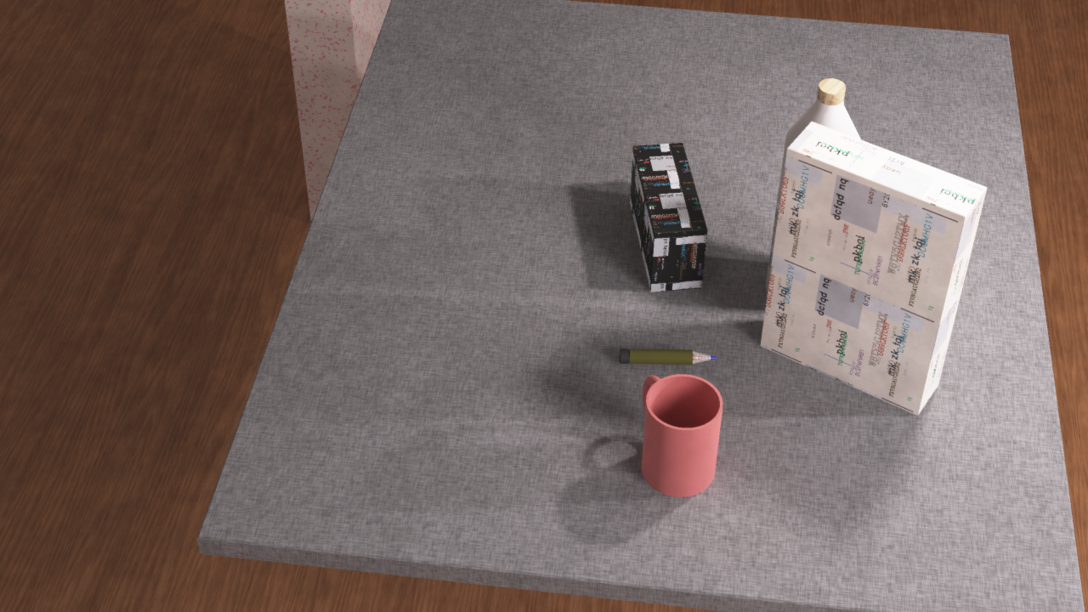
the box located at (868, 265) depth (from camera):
181 centimeters.
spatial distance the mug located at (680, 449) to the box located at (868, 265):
30 centimeters.
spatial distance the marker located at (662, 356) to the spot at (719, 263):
20 centimeters.
